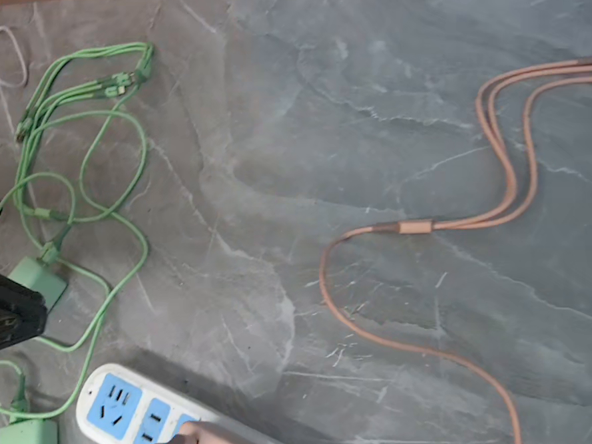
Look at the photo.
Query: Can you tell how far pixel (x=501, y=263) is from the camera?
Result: 32.4 cm
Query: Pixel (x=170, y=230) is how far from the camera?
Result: 37.9 cm
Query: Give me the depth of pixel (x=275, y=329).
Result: 32.6 cm
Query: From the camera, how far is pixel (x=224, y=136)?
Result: 41.5 cm
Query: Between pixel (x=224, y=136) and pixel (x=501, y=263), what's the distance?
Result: 24.1 cm
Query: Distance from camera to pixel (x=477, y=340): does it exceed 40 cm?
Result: no
